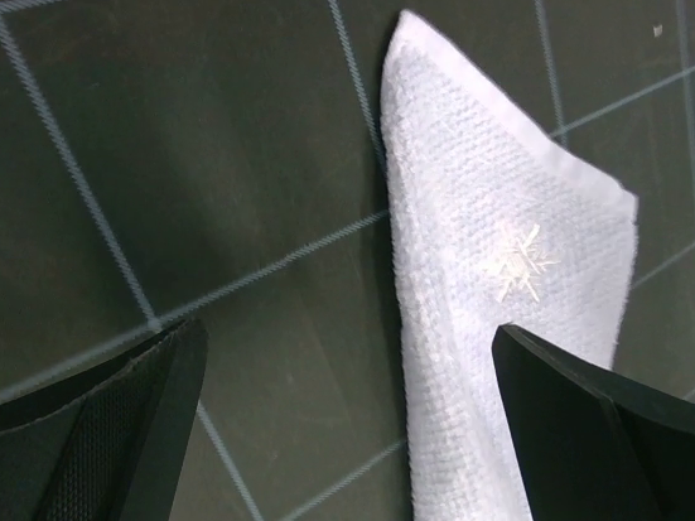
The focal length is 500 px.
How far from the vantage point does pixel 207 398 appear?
0.639ft

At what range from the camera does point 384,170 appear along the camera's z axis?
0.697 ft

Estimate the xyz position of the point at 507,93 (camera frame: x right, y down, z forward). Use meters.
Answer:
(0.076, -0.079, 0.233)

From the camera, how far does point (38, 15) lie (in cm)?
15.4

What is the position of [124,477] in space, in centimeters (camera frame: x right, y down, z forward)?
(-4.4, 4.2, 9.6)

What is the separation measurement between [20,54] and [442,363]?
0.198 metres

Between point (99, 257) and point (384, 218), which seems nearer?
point (99, 257)

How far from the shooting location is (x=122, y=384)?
0.096m

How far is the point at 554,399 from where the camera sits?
0.102 metres

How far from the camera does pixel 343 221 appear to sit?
0.682 ft

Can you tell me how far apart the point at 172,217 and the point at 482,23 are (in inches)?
6.25

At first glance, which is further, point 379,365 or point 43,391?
point 379,365

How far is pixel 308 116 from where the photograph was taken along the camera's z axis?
0.639 feet

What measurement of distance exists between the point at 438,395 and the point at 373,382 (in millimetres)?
33

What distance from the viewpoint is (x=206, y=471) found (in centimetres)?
19.9

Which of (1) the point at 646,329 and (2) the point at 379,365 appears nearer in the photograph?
(2) the point at 379,365

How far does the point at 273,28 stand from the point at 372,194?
74mm

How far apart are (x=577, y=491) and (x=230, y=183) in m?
0.148

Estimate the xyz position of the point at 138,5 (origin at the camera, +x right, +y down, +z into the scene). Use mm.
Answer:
(-69, -84, 165)

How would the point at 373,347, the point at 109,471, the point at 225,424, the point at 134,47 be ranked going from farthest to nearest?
the point at 373,347 → the point at 225,424 → the point at 134,47 → the point at 109,471

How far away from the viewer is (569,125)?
0.829 feet

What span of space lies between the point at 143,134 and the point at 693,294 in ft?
1.132

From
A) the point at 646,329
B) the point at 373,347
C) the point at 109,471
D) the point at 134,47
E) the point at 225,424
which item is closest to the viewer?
the point at 109,471
